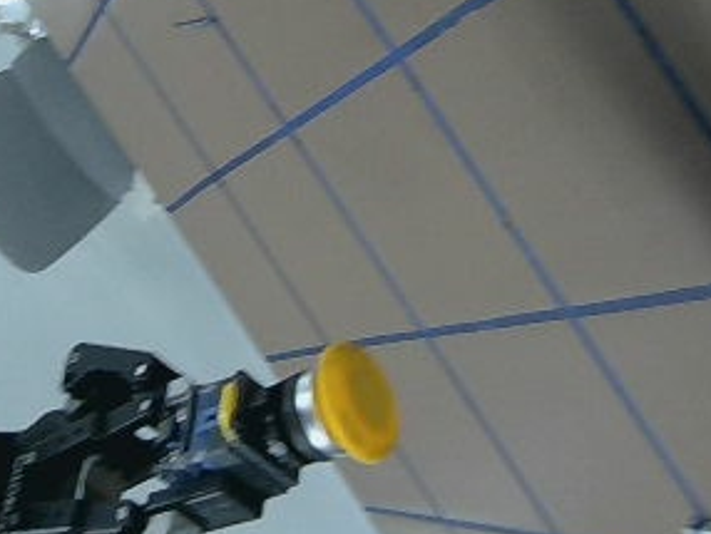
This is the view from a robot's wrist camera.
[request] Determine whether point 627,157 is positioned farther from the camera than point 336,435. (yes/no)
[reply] Yes.
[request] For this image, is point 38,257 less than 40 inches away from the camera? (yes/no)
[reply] No.
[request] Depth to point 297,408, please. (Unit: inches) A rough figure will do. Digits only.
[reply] 17
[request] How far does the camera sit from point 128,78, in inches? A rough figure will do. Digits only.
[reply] 54
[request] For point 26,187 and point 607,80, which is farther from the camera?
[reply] point 26,187
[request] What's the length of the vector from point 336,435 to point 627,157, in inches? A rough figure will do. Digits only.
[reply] 16
